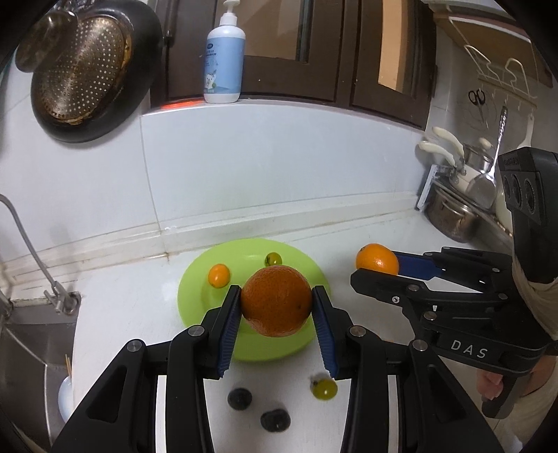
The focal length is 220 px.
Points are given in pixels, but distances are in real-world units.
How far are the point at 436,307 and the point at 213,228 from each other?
1.136 ft

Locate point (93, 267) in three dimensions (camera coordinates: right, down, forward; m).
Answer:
(-0.354, 0.059, 0.298)

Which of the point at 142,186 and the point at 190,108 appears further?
the point at 142,186

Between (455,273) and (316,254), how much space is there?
11.00 inches

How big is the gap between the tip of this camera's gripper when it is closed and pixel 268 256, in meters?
0.20

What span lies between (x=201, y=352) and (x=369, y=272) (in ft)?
0.37

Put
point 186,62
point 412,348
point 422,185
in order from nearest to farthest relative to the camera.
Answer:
point 412,348 → point 186,62 → point 422,185

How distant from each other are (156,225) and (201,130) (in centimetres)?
17.9

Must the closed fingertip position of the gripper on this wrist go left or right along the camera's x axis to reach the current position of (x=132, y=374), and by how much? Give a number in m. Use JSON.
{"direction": "left", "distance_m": 0.047}

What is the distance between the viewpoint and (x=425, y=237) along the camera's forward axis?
469 millimetres

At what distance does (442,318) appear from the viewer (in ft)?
0.26

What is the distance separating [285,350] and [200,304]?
13.0 centimetres

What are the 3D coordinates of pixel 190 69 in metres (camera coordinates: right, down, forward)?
(-0.141, -0.275, 0.250)

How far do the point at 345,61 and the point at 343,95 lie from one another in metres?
0.08

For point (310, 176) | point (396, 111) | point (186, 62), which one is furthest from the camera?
point (396, 111)

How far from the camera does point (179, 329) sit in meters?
0.24

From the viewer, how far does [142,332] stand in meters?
0.23

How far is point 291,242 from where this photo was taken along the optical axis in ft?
1.36

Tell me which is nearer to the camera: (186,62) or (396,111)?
(186,62)

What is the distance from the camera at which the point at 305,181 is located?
0.40 metres

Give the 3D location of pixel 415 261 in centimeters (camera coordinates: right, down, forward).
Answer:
(10.4, 1.8, 13.5)

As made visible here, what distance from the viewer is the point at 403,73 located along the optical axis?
0.39 m

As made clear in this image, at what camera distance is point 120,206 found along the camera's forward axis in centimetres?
28.3

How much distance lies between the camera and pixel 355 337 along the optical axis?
71 mm

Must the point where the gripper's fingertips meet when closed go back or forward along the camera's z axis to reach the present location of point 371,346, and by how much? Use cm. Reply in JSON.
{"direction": "back", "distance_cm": 6.5}

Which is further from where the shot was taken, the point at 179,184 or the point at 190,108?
the point at 179,184

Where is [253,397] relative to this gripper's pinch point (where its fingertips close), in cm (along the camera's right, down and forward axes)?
(-2.5, 14.4, 5.8)
